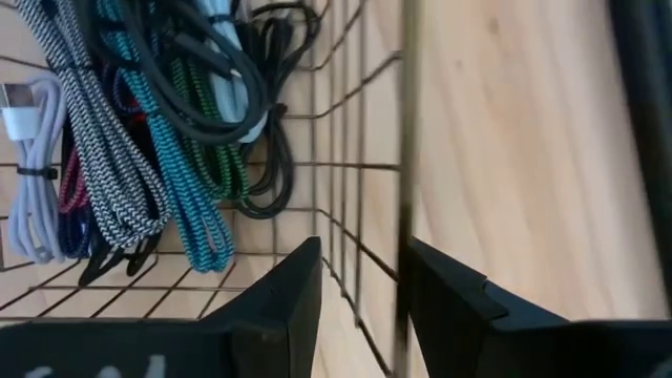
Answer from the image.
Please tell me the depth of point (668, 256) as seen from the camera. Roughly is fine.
21 centimeters
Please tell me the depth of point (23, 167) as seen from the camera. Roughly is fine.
18 centimeters
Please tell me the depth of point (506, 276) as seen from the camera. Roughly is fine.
22 centimeters
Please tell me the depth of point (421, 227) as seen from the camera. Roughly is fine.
22 centimeters
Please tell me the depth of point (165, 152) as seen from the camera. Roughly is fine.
17 centimeters
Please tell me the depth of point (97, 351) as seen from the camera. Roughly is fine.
4 centimeters
